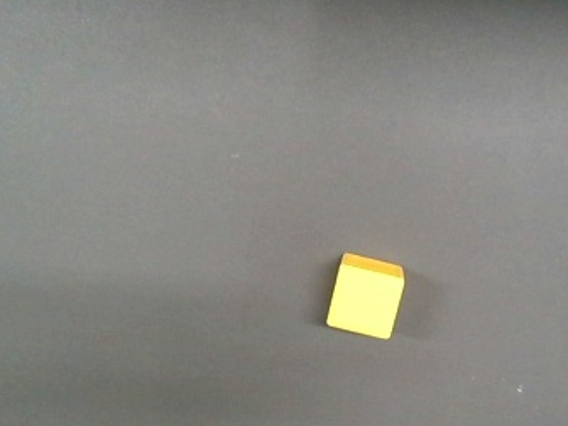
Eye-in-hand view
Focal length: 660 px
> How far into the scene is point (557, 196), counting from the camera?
Depth: 51.5cm.
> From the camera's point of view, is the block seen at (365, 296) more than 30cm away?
Yes
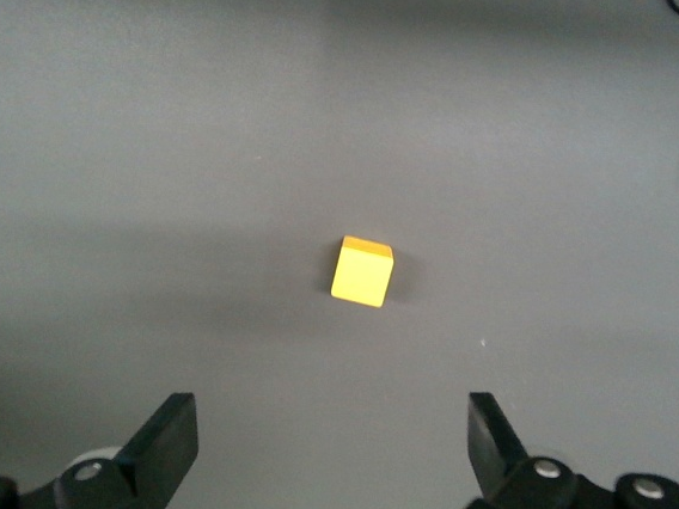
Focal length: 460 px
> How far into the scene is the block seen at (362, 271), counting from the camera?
Depth: 43.8cm.
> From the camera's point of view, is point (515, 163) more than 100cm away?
No
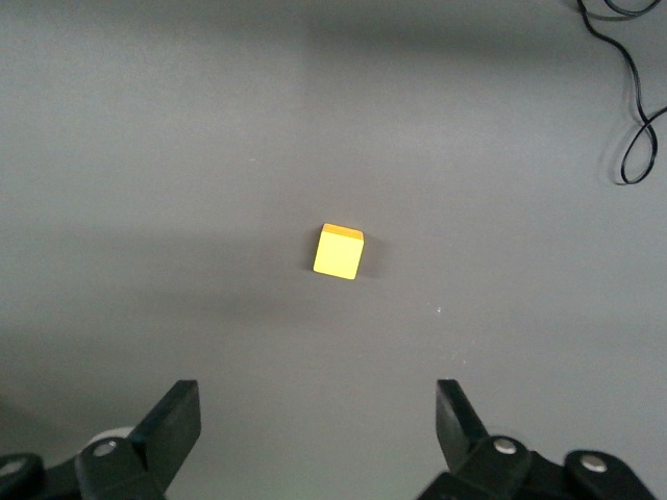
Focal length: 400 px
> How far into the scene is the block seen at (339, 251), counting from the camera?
Depth: 47.0cm.
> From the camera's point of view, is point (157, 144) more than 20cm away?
Yes
